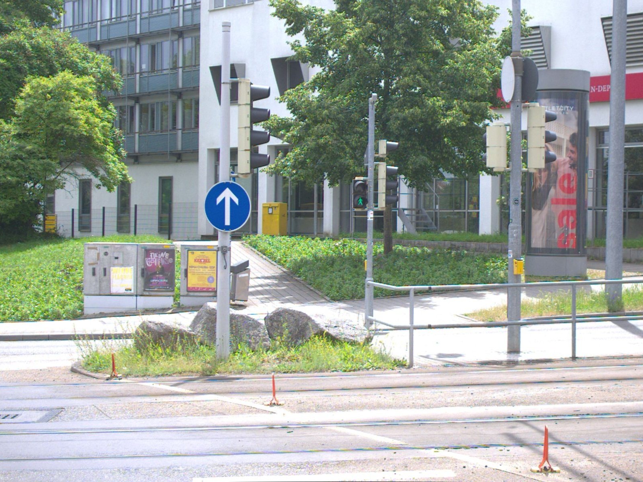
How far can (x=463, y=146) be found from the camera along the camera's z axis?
38.0 metres

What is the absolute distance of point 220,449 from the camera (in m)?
10.5

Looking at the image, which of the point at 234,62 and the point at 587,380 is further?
the point at 234,62

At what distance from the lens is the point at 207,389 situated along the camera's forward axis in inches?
587

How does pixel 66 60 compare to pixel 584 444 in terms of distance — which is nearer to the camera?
pixel 584 444

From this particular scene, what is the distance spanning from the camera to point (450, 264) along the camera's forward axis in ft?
109

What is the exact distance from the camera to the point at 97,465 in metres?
9.81

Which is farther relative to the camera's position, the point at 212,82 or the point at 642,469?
the point at 212,82

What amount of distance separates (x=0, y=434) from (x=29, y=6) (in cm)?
4984

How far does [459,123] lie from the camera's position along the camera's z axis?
32076 mm

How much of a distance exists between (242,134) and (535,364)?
37668mm

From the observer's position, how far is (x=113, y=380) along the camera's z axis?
16090 millimetres

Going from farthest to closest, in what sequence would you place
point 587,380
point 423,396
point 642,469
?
point 587,380
point 423,396
point 642,469

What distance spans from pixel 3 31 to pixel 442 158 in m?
25.5

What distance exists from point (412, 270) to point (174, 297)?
6096mm

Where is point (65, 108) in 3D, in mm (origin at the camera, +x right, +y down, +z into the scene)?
(-9125, -4699, 49200)

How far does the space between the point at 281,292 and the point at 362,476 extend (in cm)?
2291

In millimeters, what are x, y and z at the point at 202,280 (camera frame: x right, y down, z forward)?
(-2529, 831, 29362)

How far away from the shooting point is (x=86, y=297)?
31.2 m

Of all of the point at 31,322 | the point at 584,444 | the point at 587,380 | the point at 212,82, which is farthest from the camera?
the point at 212,82

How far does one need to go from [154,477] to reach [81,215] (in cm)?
6850

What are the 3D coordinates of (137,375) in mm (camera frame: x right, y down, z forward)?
(-2139, 1555, 16058)

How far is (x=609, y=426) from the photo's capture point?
11182mm
